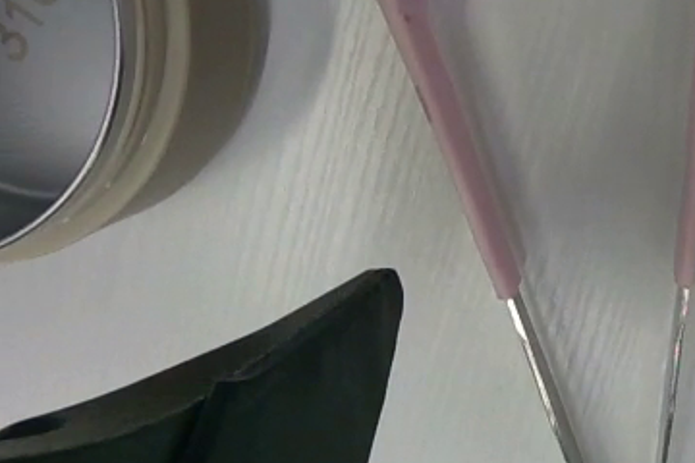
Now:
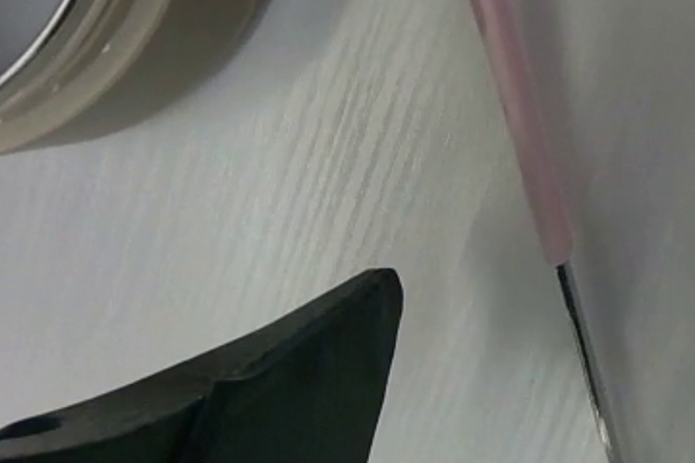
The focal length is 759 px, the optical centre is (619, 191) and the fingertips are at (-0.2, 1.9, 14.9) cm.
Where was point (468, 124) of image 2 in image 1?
[428, 183]
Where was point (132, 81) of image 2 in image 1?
[163, 169]
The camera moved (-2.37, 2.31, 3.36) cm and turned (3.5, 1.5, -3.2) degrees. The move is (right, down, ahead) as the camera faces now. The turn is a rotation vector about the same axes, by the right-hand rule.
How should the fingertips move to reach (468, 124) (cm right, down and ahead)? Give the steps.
Match in image 1: (428, 183)
Lens distortion: small
Without the rotation = (428, 183) rotated by (-3.5, -1.5, 3.2) degrees = (406, 218)
Parallax in y = 218 - 124 = 94 px
Pixels from centre = 218 - 191 = 27 px
Depth = (focal length * move down - pixels from centre * move ahead) / parallax = (759 * 2.31 - 27 * 3.36) / 94 = (1753.29 - 90.72) / 94 = 1662.57 / 94 = 17.7 cm
Right of the camera = (x - centre x) * depth / focal length = (468 - 619) * 17.7 / 759 = -3.5 cm
Down from the camera = (y - centre y) * depth / focal length = (124 - 191) * 17.7 / 759 = -1.6 cm
From the fingertips = (right, down, depth) - fingertips = (-3.5, -1.6, 17.7) - (-0.2, 1.9, 14.9) = (-3.3, -3.5, 2.8) cm
Between the fingers? no
